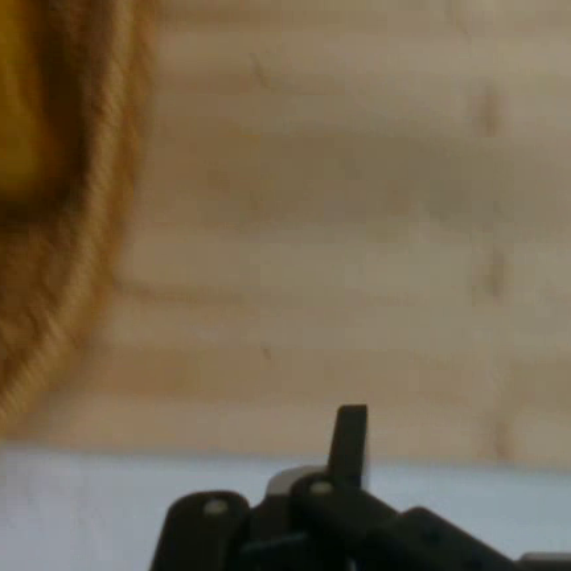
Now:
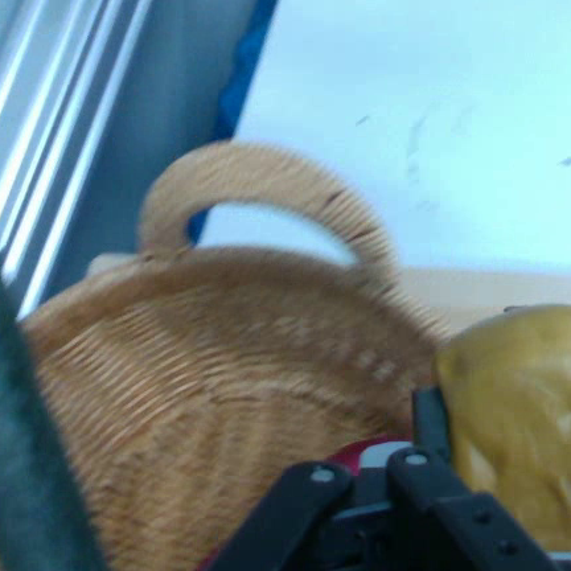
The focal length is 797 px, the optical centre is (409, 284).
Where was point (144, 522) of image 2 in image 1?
out of view
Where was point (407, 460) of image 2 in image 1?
on the gripper
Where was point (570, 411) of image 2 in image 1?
out of view
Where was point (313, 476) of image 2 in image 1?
on the gripper
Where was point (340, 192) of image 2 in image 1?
out of view
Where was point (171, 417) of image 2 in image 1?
out of view
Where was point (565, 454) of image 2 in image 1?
out of view
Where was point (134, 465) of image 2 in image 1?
out of view
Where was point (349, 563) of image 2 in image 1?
moved
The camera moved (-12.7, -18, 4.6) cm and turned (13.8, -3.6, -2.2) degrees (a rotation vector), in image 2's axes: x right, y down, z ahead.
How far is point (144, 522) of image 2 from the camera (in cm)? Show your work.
In image 1: out of view, so can't triangulate
Depth ≈ 37.7 cm
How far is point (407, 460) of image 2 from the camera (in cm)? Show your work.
In image 1: it moves with the camera, so can't triangulate
Depth ≈ 13.6 cm
